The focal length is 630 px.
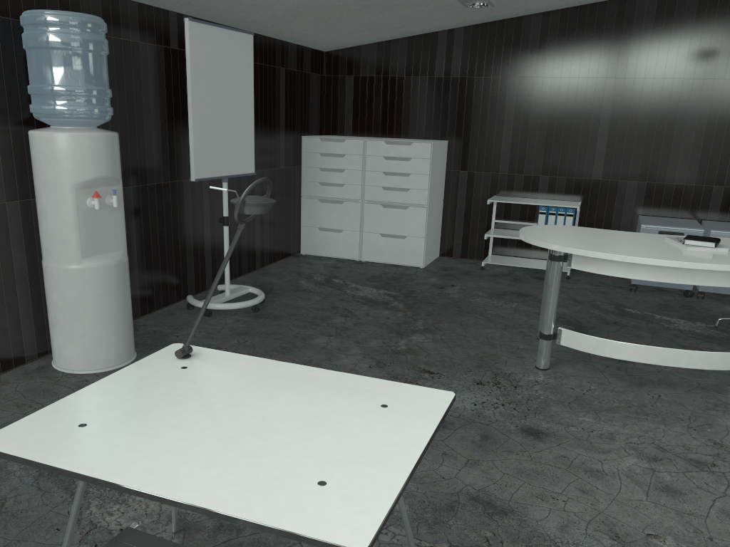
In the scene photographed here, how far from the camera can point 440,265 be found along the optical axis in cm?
610

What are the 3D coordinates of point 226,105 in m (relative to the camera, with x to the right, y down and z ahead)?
(-0.92, -1.11, 4.18)

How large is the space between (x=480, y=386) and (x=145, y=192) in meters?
2.47

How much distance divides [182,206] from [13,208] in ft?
4.62

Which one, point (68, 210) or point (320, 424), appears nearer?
point (320, 424)

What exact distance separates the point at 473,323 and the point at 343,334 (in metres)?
0.94

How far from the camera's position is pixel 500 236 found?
19.1 ft

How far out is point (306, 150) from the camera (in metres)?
6.08

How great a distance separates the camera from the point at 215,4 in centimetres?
416

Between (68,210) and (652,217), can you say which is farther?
(652,217)

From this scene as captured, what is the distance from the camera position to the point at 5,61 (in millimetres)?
3083

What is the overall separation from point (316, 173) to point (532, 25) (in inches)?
94.1

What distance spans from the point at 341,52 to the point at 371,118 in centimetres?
73

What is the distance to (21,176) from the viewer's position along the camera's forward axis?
10.6 feet

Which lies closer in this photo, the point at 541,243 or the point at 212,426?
the point at 212,426

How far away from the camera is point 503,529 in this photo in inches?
86.6

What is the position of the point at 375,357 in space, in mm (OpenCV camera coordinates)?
(61, 490, 3701)

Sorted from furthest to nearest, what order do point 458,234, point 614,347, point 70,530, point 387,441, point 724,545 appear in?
1. point 458,234
2. point 614,347
3. point 724,545
4. point 70,530
5. point 387,441

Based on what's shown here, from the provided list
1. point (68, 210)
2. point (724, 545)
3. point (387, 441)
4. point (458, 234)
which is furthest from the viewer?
point (458, 234)

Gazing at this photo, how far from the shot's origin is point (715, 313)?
4.80 metres

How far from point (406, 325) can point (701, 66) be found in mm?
3452

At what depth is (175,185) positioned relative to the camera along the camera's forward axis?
4421 mm

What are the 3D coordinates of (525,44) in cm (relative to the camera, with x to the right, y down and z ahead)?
(147, -209, 576)
